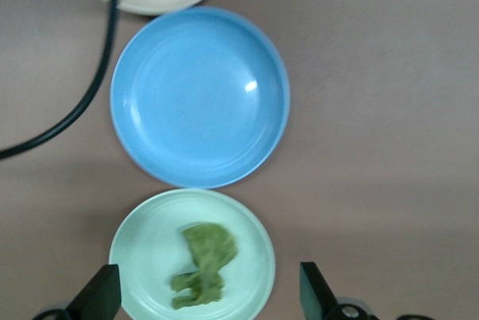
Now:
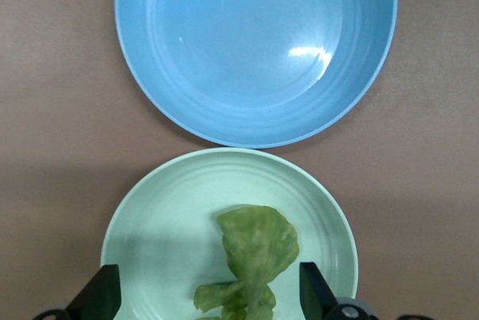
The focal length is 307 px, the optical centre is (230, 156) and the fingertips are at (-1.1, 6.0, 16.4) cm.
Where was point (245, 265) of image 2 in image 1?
[200, 262]
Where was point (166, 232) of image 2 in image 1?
[150, 242]
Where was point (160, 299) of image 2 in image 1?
[149, 285]
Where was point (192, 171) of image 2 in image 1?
[164, 203]
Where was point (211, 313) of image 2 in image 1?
[182, 293]
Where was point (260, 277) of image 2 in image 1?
[208, 269]
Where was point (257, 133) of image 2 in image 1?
[206, 177]
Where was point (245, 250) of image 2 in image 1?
[199, 252]
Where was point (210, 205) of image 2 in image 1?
[178, 223]
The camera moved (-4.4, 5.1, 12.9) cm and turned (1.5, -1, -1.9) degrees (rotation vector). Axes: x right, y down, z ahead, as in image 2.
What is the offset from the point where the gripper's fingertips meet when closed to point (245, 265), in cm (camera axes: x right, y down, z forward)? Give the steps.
In image 1: (200, 262)
Lens distortion: small
Without the rotation = (200, 262) rotated by (-1.5, 1, 1.9) degrees = (201, 270)
Shift in x = 201 - 245 = -44 px
Pixels from centre = 201 - 230 = -29 px
Depth = (focal length * move right - pixels from centre * move ahead) / shift = (307 * (-4.4) - (-29) * 12.9) / (-44) = (-1350.8 - (-374.1)) / (-44) = -976.7 / (-44) = 22.2 cm
Right of the camera = (x - centre x) * depth / focal length = (245 - 230) * 22.2 / 307 = 1.1 cm
Down from the camera = (y - centre y) * depth / focal length = (265 - 156) * 22.2 / 307 = 7.9 cm
Offset = (right, down, depth) - fingertips = (1.1, 7.9, 22.2) - (-1.1, 6.0, 16.4) = (2.2, 1.9, 5.8) cm
Is that point where the fingertips would close? no
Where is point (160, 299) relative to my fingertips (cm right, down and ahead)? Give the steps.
In image 1: (149, 285)
Lens distortion: small, but the parallax is too slight for a reliable depth
Estimated depth ≈ 25.4 cm
Right of the camera ≈ -5.9 cm
Down from the camera ≈ 12.0 cm
Offset = (right, down, depth) - fingertips = (-5.9, 12.0, 25.4) - (-1.1, 6.0, 16.4) = (-4.8, 6.0, 9.0) cm
Is that point where the fingertips would close? no
